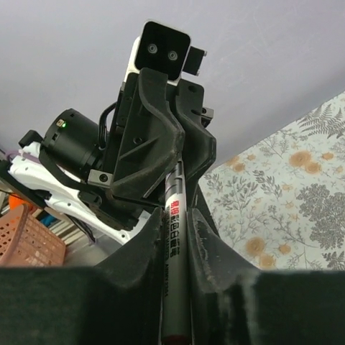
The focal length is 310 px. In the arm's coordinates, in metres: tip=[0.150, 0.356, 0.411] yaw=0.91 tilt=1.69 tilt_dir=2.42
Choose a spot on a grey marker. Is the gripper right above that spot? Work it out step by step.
Grey marker: pixel (176, 208)
Going straight down, the gripper lands at: (178, 214)
Error right in the picture ≈ 0.007 m
Error up in the picture ≈ -0.009 m
Picture right, in the arm's axes = (cos(yaw), sin(yaw)) = (cos(0.91), sin(0.91)) = (0.614, 0.790)
Picture up, in the arm's axes = (-sin(yaw), cos(yaw)) = (-0.790, 0.614)
Move = error right × picture right + error up × picture up = 0.007 × (0.614, 0.790) + (-0.009) × (-0.790, 0.614) = (0.011, 0.000) m
Goal = tip + move = (0.150, 0.356) + (0.011, 0.000) = (0.161, 0.356) m
Distance to move = √(0.011² + 0.000²) = 0.011 m
Lined up (within 0.02 m)? 0.011 < 0.02, so yes
